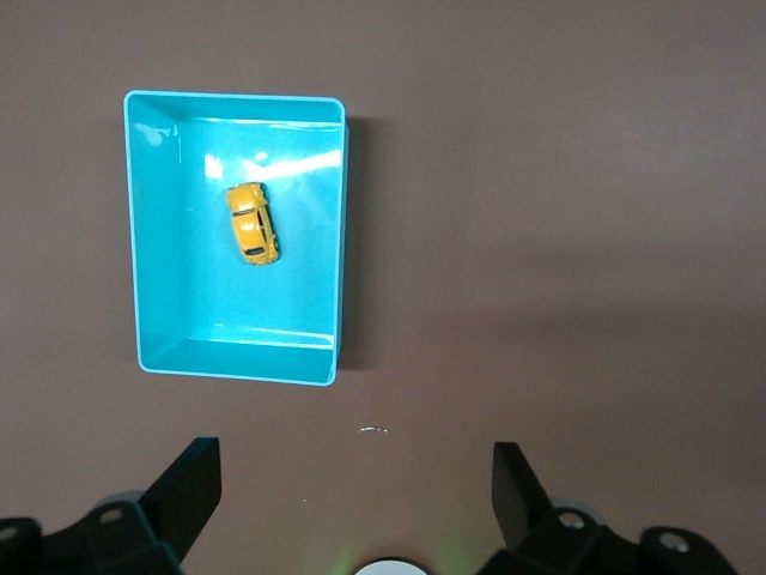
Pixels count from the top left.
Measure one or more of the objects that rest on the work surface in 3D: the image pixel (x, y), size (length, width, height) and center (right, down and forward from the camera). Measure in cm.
1. blue plastic bin: [201, 309], [32.9, 23.4, 9.4], [-16.9, -5.6, 57.4] cm

